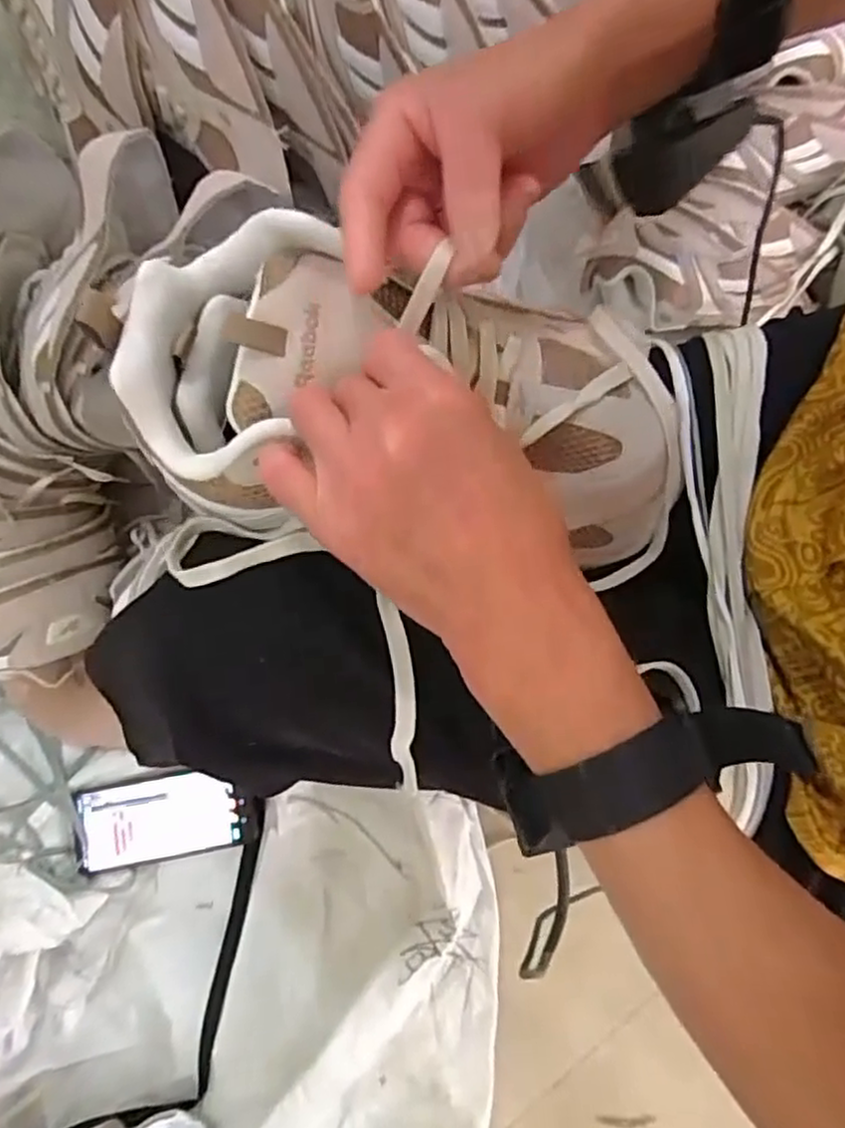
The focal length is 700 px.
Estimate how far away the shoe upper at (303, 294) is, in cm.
31.3
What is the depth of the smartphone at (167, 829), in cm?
65.3
